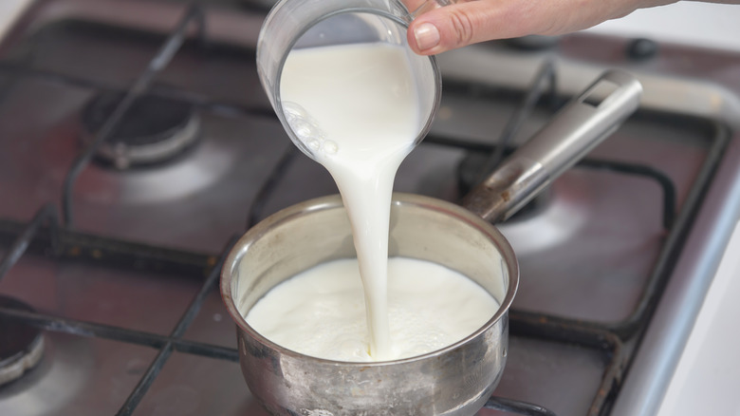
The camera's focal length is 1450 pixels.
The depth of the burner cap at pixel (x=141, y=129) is 94.0 cm.
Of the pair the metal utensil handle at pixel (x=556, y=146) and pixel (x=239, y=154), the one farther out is pixel (x=239, y=154).
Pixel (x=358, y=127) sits 75.7 cm from the camera.
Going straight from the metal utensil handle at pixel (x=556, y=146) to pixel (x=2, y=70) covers 40.1 cm.
